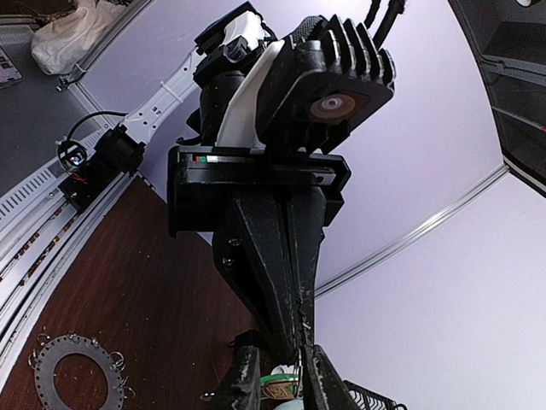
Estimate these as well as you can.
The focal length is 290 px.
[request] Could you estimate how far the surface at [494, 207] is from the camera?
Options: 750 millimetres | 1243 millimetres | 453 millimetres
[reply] 750 millimetres
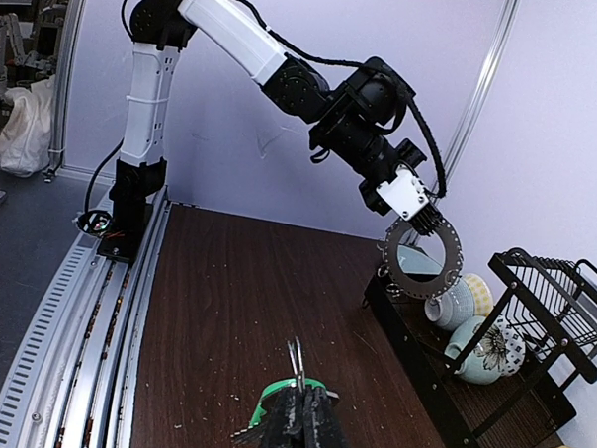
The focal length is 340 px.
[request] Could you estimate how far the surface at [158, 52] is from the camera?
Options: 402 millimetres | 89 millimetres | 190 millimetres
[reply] 402 millimetres
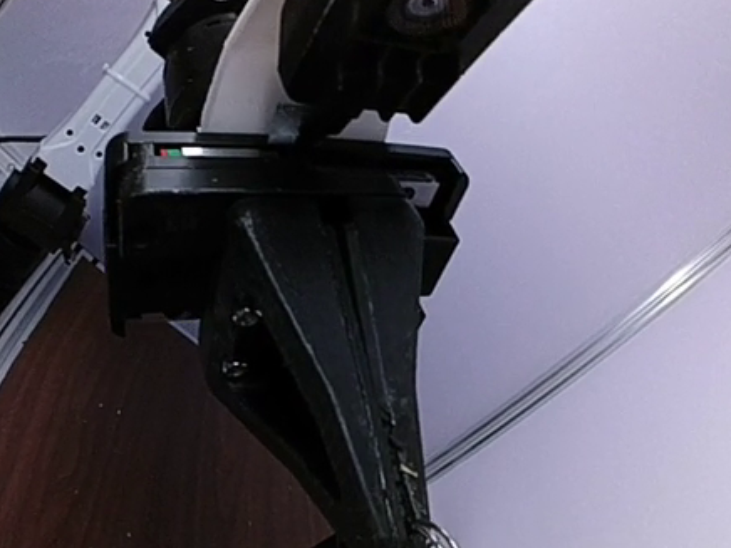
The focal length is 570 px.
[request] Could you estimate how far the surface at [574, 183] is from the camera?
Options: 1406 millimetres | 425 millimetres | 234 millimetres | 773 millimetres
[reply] 773 millimetres
